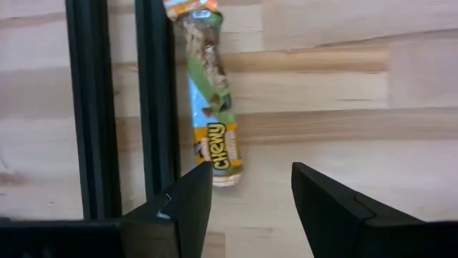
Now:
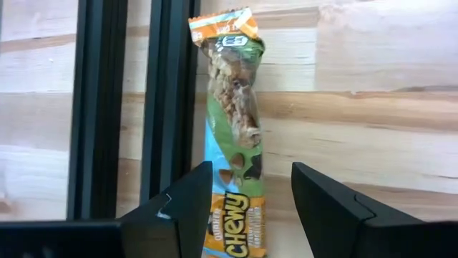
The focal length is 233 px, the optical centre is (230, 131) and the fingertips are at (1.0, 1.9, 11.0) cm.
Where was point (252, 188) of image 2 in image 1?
[226, 117]
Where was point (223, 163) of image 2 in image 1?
[204, 103]
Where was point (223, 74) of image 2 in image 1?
[196, 38]
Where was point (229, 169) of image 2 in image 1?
[208, 107]
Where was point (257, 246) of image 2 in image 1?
[235, 157]
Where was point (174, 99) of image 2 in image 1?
[161, 63]
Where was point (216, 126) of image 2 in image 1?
[196, 77]
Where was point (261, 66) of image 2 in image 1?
[221, 34]
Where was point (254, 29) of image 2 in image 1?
[214, 5]
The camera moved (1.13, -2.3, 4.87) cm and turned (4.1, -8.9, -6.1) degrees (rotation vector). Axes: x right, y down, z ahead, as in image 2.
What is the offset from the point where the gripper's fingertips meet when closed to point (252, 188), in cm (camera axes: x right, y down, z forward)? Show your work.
Match in image 1: (226, 117)
Lens distortion: small
With the camera's turn undone = (226, 117) rotated by (-4.1, 8.9, 6.1) degrees = (263, 135)
Shift in y = 135 - 188 = -53 px
Pixels from centre = 135 - 131 = 4 px
Depth = (focal length * move down - pixels from centre * move ahead) / shift = (233 * (-2.3) - 4 * 4.87) / (-53) = (-535.9 - 19.48) / (-53) = -555.38 / (-53) = 10.5 cm
Right of the camera = (x - centre x) * depth / focal length = (252 - 230) * 10.5 / 233 = 1.0 cm
Down from the camera = (y - centre y) * depth / focal length = (188 - 131) * 10.5 / 233 = 2.6 cm
Offset = (right, down, depth) - fingertips = (1.0, 2.6, 10.5) - (1.0, 1.9, 11.0) = (0.0, 0.7, -0.5) cm
Is that point where the fingertips would close? yes
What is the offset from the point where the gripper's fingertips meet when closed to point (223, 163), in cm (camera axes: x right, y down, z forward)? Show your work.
Match in image 1: (204, 103)
Lens distortion: small
With the camera's turn undone = (204, 103) rotated by (-4.1, 8.9, 6.1) degrees = (243, 119)
Shift in y = 119 - 163 = -44 px
Pixels from centre = 119 - 131 = -12 px
Depth = (focal length * move down - pixels from centre * move ahead) / shift = (233 * (-2.3) - (-12) * 4.87) / (-44) = (-535.9 - (-58.44)) / (-44) = -477.46 / (-44) = 10.9 cm
Right of the camera = (x - centre x) * depth / focal length = (223 - 230) * 10.9 / 233 = -0.3 cm
Down from the camera = (y - centre y) * depth / focal length = (163 - 131) * 10.9 / 233 = 1.5 cm
Offset = (right, down, depth) - fingertips = (-0.3, 1.5, 10.9) - (1.0, 1.9, 11.0) = (-1.3, -0.4, -0.1) cm
Is that point where the fingertips would close? yes
